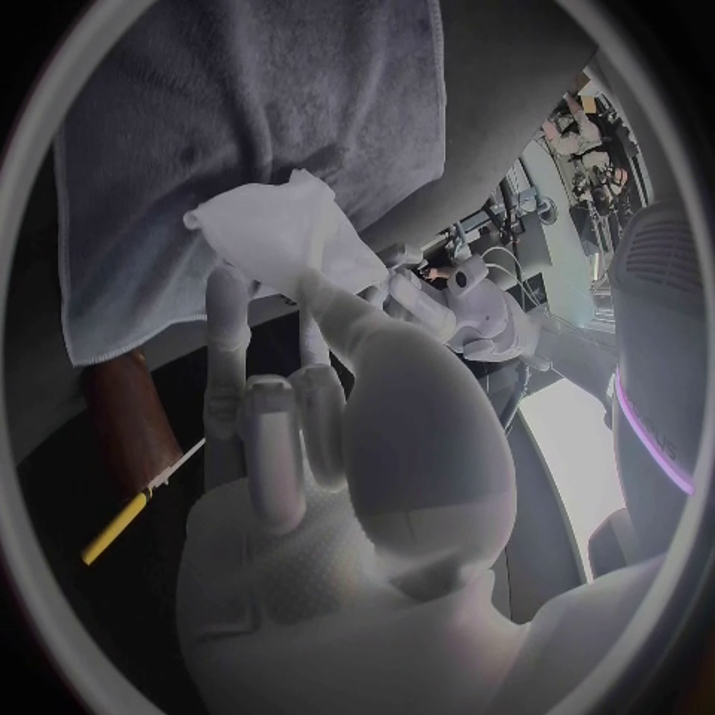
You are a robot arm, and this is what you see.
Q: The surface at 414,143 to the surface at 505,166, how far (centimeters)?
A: roughly 27.5 cm
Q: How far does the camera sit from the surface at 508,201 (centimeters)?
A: roughly 51.8 cm
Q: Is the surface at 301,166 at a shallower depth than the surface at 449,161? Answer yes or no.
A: yes
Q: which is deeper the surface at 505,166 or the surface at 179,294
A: the surface at 505,166
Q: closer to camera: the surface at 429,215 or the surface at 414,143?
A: the surface at 414,143
